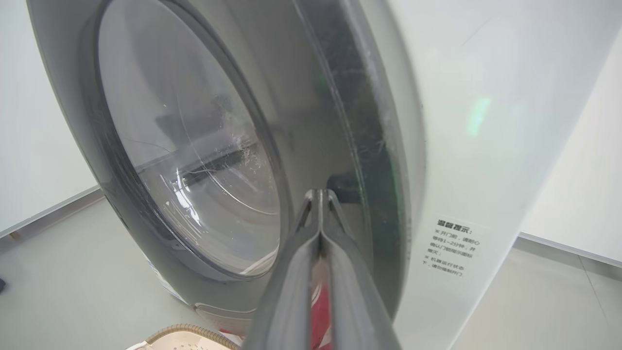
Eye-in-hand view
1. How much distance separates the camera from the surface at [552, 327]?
approx. 0.523 m
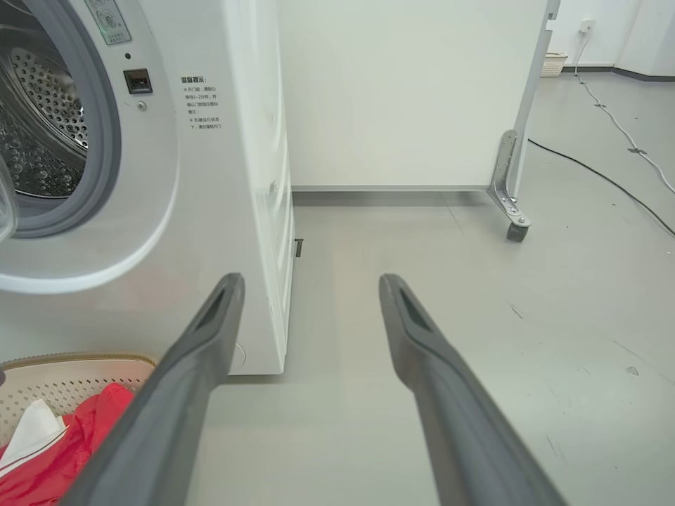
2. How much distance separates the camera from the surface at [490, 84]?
approx. 0.801 m
